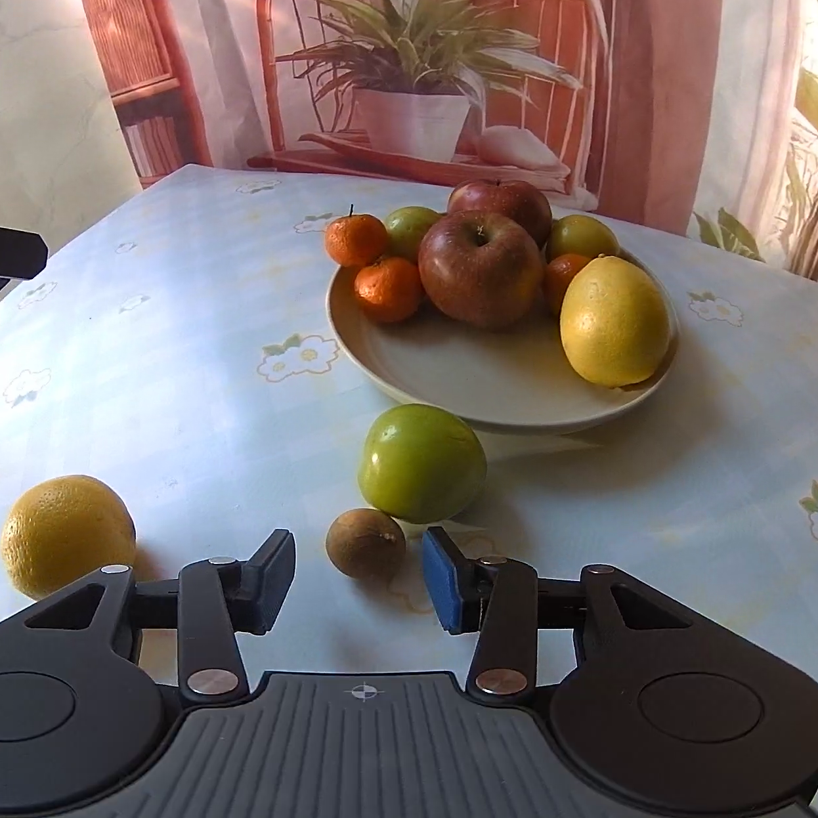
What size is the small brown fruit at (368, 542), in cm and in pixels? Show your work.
Physical size ≈ 2.7 cm
Edges: (348, 576), (386, 514)
Size in the image = √((386 − 348)² + (576 − 514)²) = 73 px
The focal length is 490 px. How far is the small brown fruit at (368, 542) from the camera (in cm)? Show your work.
Distance = focal length × physical size ÷ size in the image = 490 × 2.7 ÷ 73 = 18.1 cm
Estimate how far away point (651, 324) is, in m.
0.189
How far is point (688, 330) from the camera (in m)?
0.254
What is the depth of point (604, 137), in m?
0.399
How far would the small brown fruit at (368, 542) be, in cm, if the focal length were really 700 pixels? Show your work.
Distance = focal length × physical size ÷ size in the image = 700 × 2.7 ÷ 73 = 25.9 cm
